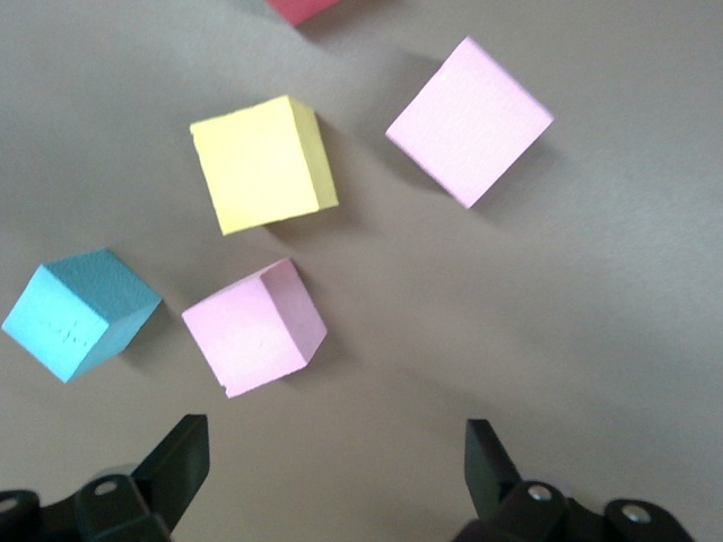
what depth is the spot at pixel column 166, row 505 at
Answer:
about 120 mm
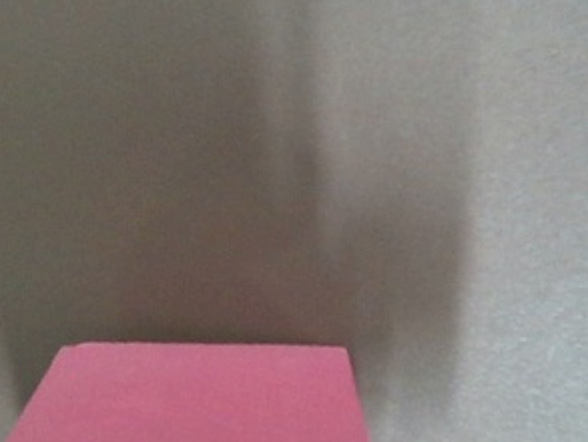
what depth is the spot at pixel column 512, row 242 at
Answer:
about 156 mm
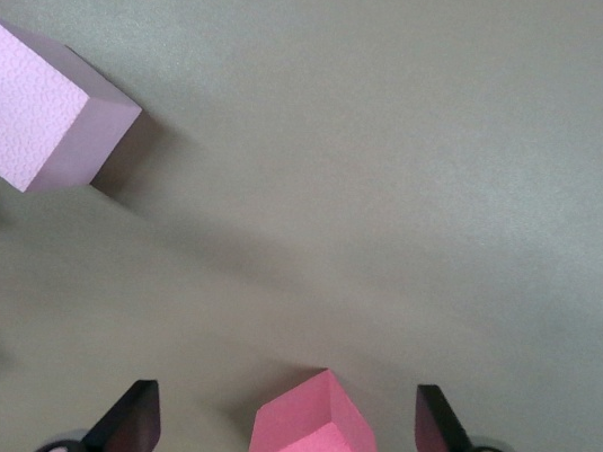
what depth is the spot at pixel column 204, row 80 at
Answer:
about 267 mm
